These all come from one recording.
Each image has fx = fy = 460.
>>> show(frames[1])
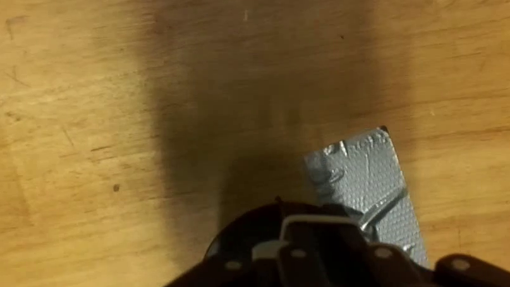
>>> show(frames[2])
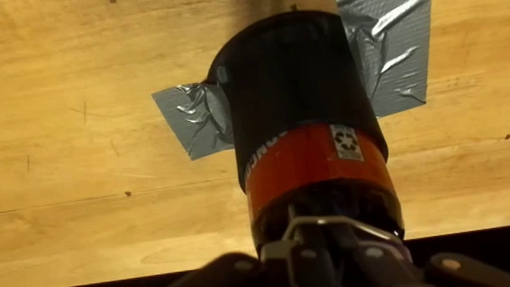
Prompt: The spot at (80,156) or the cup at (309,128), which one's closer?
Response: cup at (309,128)

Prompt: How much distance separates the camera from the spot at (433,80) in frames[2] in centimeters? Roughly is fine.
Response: 31

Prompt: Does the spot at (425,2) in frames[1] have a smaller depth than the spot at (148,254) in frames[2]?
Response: yes

